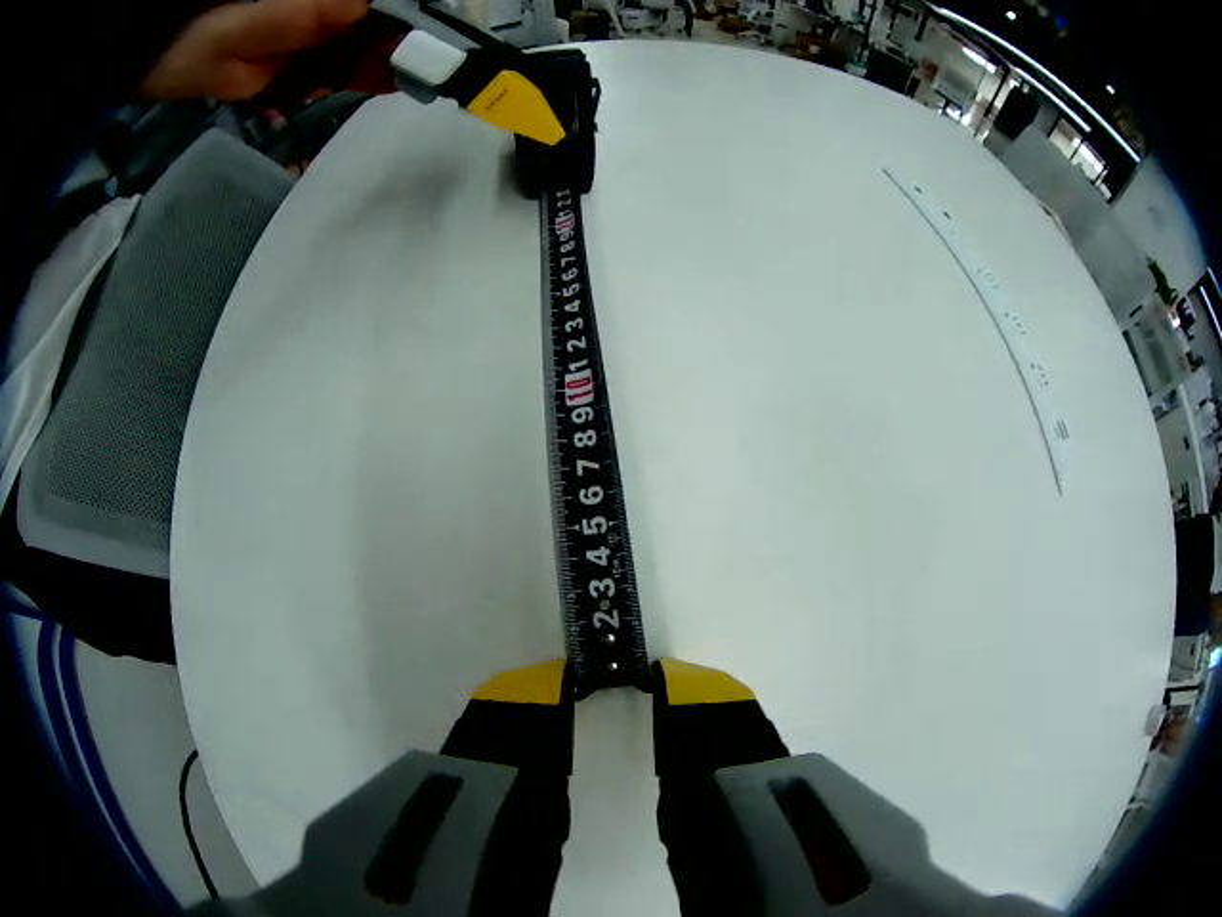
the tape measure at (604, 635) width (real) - 2.2 centimetres
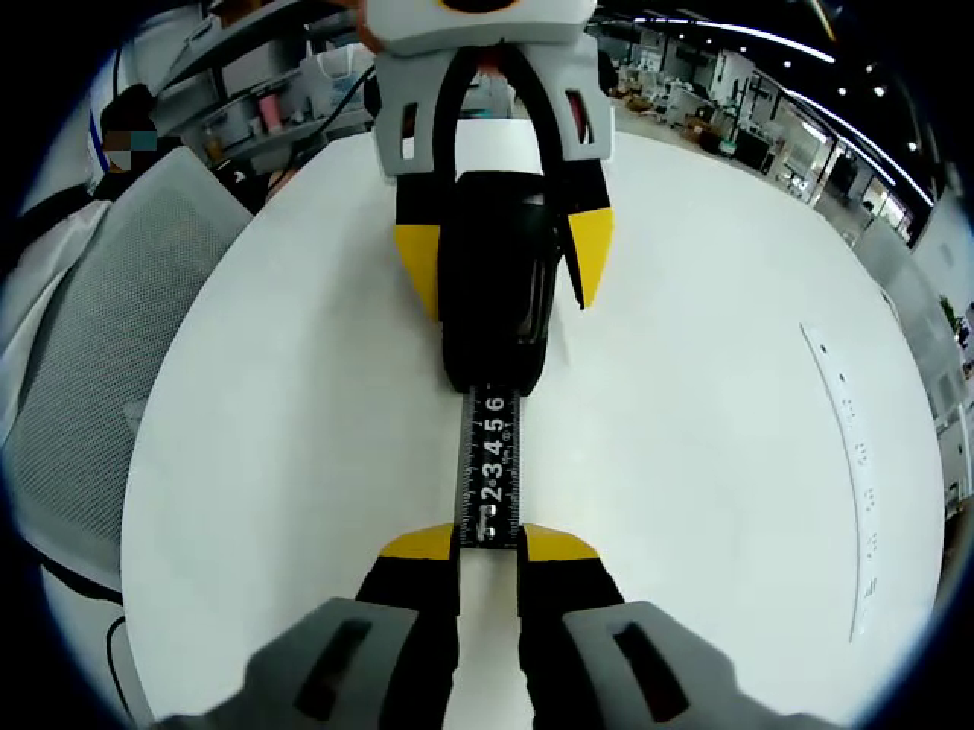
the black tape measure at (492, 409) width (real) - 2.3 centimetres
